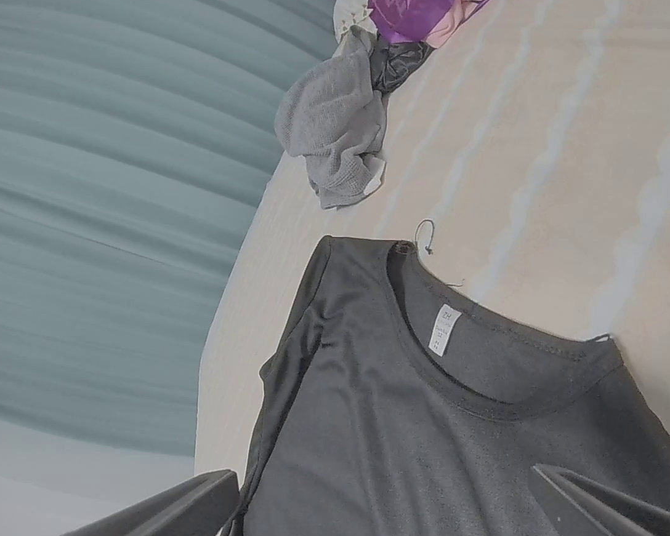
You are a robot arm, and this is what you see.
**Question:** Depth reading at pixel (93,392)?
1) 79.5 cm
2) 118.2 cm
3) 175.8 cm
4) 261.4 cm
**Answer:** 3

**Question:** So how far away from us is pixel (278,210) in this picture?
1) 41.5 cm
2) 174.7 cm
3) 85.1 cm
4) 358.5 cm
**Answer:** 3

**Question:** How far is pixel (278,210) from pixel (213,332)?
1) 72.3 cm
2) 285.5 cm
3) 143.6 cm
4) 36.4 cm
**Answer:** 1

**Question:** What's the camera depth reading for pixel (146,476)?
1) 194.9 cm
2) 418.1 cm
**Answer:** 1

**Question:** Which is nearer in depth, pixel (272,420) or pixel (534,202)?
1) pixel (534,202)
2) pixel (272,420)
**Answer:** 1

**Question:** Who's closer to the camera, pixel (267,258) or pixel (213,332)?
1) pixel (267,258)
2) pixel (213,332)
**Answer:** 1

